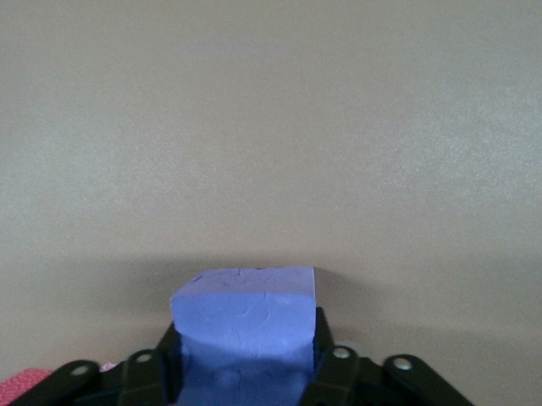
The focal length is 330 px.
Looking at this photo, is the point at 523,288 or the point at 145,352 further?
the point at 523,288

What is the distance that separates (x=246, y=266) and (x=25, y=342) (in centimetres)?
15.8

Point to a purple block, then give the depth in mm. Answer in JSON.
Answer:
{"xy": [245, 317], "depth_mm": 118}

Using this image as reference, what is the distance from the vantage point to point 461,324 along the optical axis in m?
0.164

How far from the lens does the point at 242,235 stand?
0.185 metres

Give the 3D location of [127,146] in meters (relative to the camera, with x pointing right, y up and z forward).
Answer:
(-0.090, 0.035, 0.201)

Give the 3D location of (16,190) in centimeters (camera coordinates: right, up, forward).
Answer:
(-17.0, 0.9, 21.6)

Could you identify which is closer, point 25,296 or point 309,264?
point 309,264

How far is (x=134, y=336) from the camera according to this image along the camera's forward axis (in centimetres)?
19.6

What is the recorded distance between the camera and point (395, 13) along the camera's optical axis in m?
0.175

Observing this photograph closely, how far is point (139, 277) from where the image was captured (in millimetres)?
196

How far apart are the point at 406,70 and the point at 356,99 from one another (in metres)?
0.029

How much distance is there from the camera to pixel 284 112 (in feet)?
0.603

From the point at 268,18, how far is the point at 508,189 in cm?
15.8

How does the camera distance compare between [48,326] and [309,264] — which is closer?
[309,264]

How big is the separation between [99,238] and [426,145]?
0.648ft

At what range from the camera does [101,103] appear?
20.6cm

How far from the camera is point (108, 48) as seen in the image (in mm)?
206
